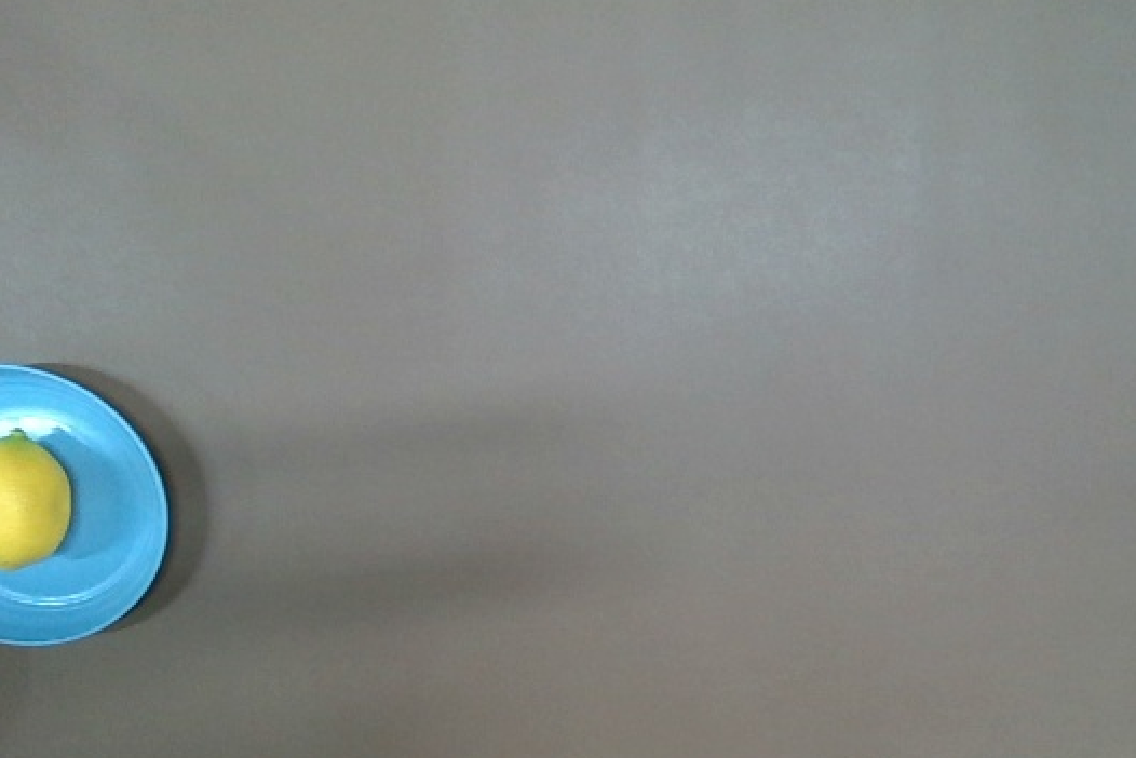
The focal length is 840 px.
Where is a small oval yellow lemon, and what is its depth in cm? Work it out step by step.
Location: (18, 497)
Edge pixels: (17, 430), (17, 569)
Apparent span = 569 − 430 = 139 px
Physical span ≈ 9.2 cm
Distance = focal length × physical span / apparent span = 840 × 9.2 / 139 = 55.6 cm
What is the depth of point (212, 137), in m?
0.550
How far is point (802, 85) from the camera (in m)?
0.568
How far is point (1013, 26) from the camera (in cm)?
56.9
